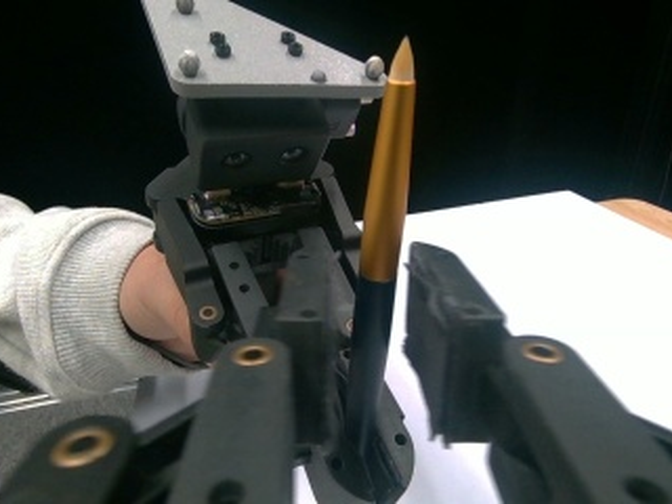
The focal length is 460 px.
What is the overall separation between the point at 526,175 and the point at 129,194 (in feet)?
3.379

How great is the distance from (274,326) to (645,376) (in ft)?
0.994

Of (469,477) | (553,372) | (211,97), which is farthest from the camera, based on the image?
(469,477)

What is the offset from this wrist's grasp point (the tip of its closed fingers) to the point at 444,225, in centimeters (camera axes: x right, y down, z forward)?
(11.2, -3.5, 39.2)

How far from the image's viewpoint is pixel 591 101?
4.063 ft

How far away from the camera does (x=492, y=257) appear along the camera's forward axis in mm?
438

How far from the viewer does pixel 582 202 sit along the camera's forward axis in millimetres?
542

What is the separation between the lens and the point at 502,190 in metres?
1.286

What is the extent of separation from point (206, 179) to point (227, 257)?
0.097 feet

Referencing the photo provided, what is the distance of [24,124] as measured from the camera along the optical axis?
843 millimetres

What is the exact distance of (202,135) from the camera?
146mm

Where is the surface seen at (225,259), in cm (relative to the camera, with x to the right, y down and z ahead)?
(-3.8, 0.3, 15.8)

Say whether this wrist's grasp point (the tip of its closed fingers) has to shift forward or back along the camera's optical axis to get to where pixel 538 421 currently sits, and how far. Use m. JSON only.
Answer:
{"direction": "back", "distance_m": 0.051}

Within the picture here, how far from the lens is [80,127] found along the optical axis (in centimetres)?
87.1

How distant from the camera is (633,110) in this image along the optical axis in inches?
49.27

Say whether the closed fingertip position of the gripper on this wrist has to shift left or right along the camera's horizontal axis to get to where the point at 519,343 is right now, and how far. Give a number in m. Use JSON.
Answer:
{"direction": "right", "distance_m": 0.024}

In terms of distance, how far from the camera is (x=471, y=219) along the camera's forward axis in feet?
1.695

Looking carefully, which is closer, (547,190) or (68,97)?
(68,97)

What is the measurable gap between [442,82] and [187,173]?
1.037 meters

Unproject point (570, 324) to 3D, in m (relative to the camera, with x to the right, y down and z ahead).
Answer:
(0.175, 0.054, 0.343)

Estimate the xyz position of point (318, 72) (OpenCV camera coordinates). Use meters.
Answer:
(-0.006, -0.056, 0.142)

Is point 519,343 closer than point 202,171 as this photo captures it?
Yes

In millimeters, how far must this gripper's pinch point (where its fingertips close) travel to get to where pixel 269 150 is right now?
71

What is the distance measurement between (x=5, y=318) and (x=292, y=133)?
0.221m

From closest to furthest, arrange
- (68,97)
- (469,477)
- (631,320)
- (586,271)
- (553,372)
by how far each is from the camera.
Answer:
(553,372) < (469,477) < (631,320) < (586,271) < (68,97)

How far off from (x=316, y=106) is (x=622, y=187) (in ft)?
4.733

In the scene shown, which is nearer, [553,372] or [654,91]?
[553,372]
